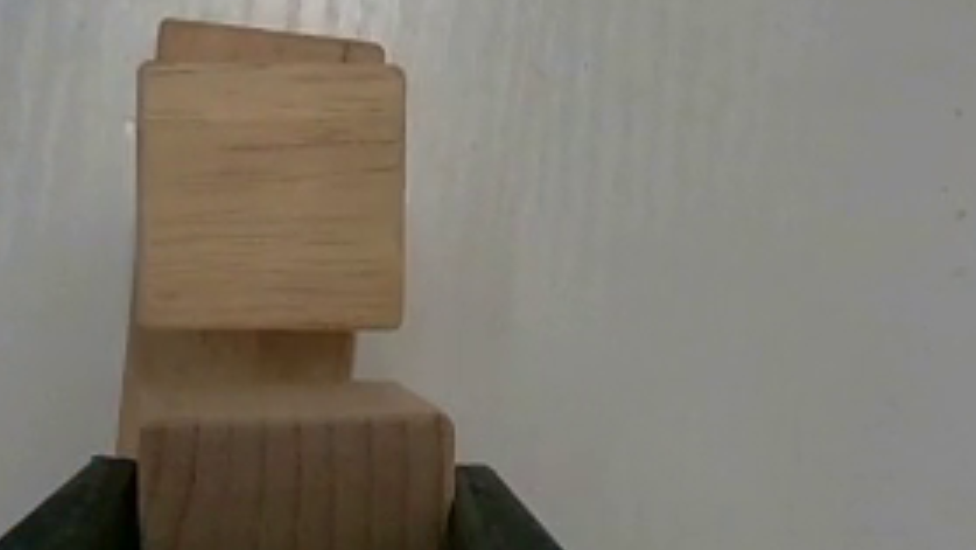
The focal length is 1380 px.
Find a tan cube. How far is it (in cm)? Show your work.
Pixel: (271, 169)
Edges: (138, 197), (404, 197)
Apparent span = 404 - 138 = 266 px
True span: about 2.9 cm
Distance = focal length * true span / apparent span = 1380 * 2.9 / 266 = 15.0 cm
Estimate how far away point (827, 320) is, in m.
0.201
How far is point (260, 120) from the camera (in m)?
0.150
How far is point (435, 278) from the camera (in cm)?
19.6
